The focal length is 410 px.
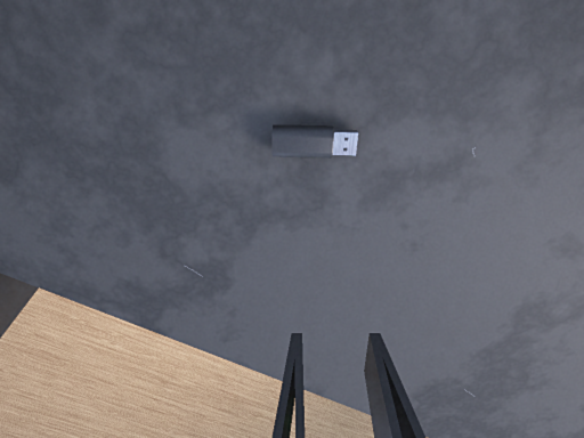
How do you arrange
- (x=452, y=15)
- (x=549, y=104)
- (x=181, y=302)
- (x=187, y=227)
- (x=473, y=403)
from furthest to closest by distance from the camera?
(x=473, y=403)
(x=181, y=302)
(x=187, y=227)
(x=549, y=104)
(x=452, y=15)

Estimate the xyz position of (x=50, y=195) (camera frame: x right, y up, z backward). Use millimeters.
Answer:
(-132, 13, -225)

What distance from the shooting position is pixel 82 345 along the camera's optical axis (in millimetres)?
1442

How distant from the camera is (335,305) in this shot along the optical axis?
0.884 feet

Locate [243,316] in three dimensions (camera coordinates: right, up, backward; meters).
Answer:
(-0.032, -0.065, -0.274)

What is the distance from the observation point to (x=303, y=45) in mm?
185

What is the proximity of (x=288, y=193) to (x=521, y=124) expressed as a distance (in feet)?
0.404

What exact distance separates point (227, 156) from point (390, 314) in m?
0.151

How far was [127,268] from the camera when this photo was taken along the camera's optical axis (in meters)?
0.252

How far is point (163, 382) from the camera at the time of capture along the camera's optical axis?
1.555 m

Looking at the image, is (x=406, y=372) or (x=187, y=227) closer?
(x=187, y=227)

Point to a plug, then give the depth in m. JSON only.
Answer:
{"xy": [313, 142], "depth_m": 0.199}

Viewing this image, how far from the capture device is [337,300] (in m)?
0.267

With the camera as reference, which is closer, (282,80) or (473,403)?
(282,80)

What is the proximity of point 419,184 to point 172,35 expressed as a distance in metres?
0.143

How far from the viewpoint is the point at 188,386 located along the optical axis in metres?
1.567

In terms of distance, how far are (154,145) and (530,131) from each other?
19.1 centimetres

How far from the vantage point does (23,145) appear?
0.209 m
